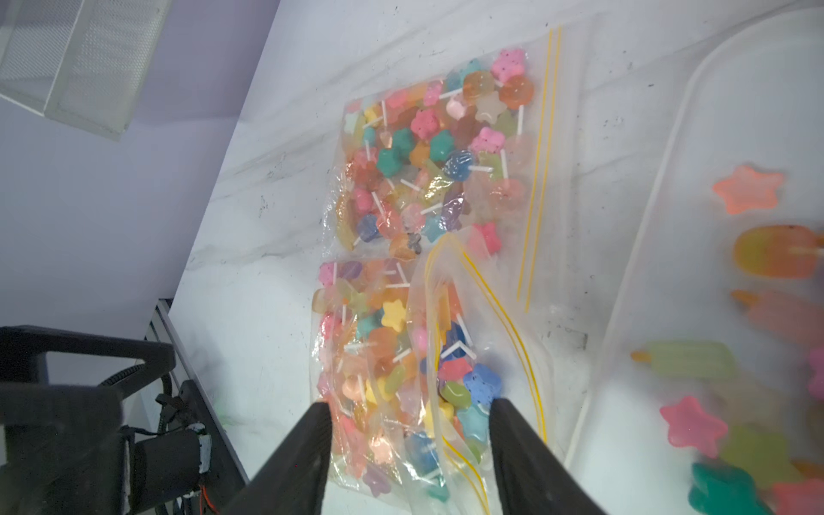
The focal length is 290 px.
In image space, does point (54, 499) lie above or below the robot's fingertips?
below
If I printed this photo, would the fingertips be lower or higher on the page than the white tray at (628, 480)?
higher
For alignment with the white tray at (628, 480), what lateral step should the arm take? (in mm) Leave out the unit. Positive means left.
-103
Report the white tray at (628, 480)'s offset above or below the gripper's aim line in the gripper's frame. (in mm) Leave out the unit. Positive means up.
-61
